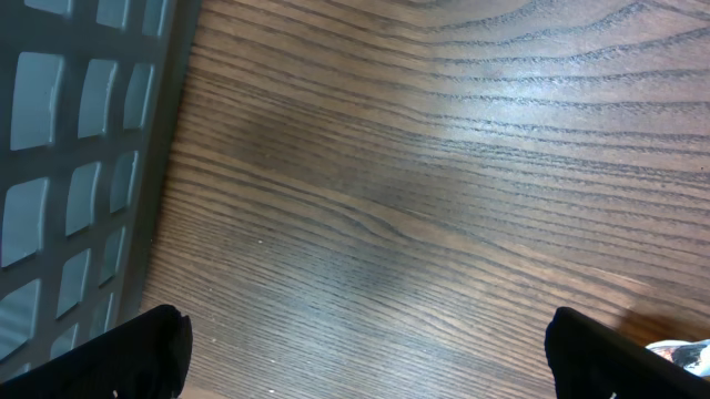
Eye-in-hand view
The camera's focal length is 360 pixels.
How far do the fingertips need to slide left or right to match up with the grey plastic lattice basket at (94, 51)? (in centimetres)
left 7.7
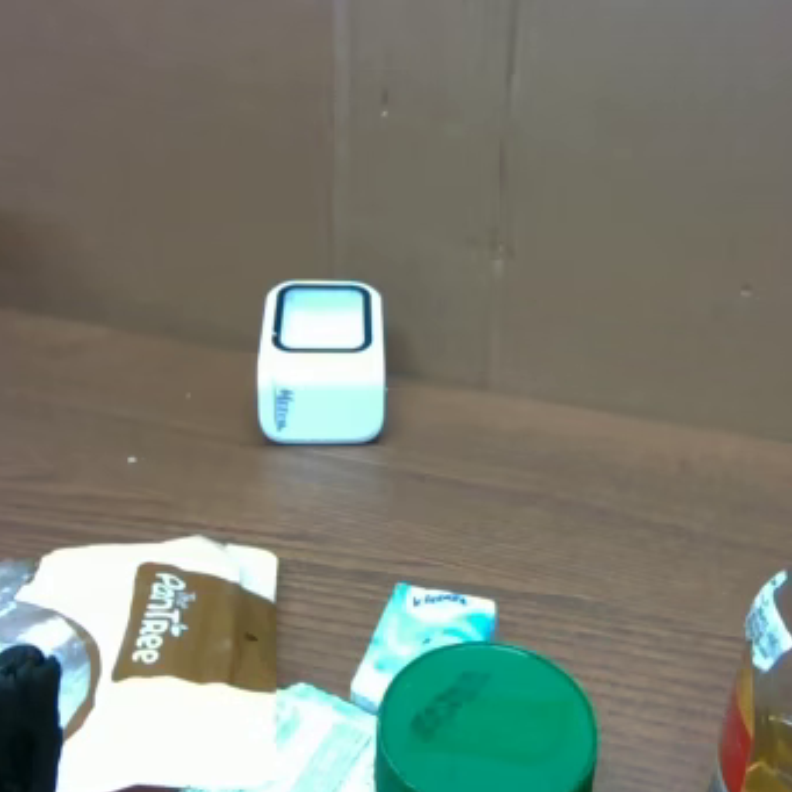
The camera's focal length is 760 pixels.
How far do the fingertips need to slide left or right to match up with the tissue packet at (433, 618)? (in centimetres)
left 1.1
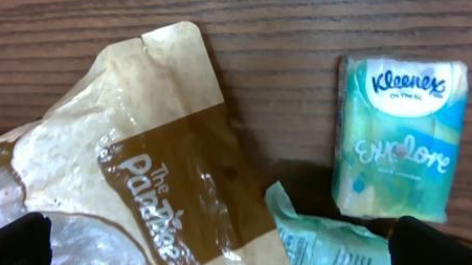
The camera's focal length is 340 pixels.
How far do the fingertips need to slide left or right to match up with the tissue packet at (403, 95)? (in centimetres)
right 7.6
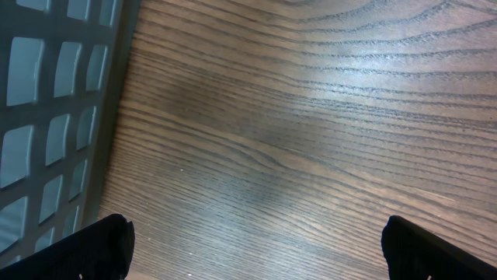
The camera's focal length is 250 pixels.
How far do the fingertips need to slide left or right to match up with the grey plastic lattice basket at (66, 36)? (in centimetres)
left 7.8
